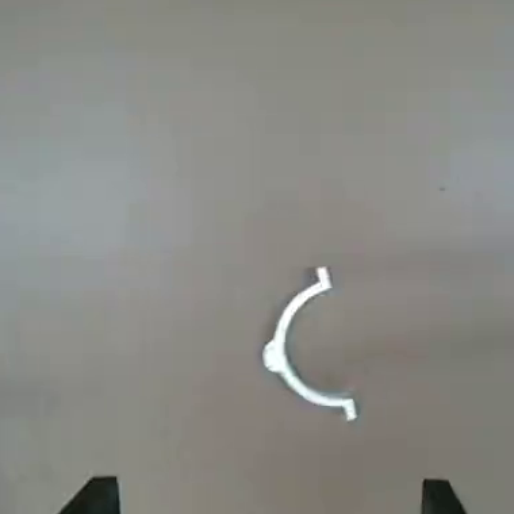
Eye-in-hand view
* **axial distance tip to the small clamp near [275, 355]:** 0.350 m
